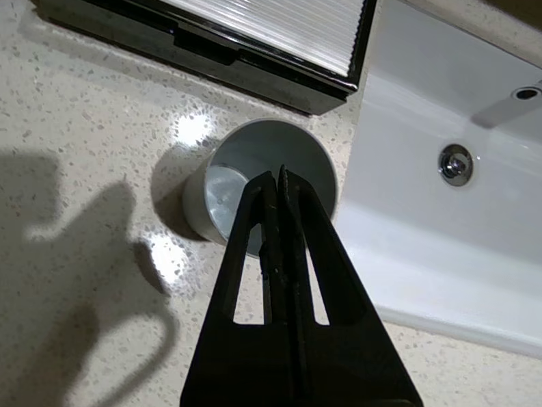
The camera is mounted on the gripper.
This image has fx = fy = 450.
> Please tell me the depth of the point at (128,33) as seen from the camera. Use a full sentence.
The point at (128,33) sits 29.6cm from the camera.
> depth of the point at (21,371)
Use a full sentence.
The point at (21,371) lies at roughly 28.3cm from the camera.
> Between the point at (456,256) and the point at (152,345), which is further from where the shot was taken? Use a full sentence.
Comparing the point at (152,345) with the point at (456,256), the object at greater depth is the point at (456,256).
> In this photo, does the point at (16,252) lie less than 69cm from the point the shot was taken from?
yes
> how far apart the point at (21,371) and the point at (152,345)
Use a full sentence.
A string stretched from the point at (21,371) to the point at (152,345) would measure 8.8cm.
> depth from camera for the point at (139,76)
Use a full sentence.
Seen from the camera, the point at (139,76) lies at a depth of 32.7cm.
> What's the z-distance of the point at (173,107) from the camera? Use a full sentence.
The scene depth at the point at (173,107) is 33.5cm.
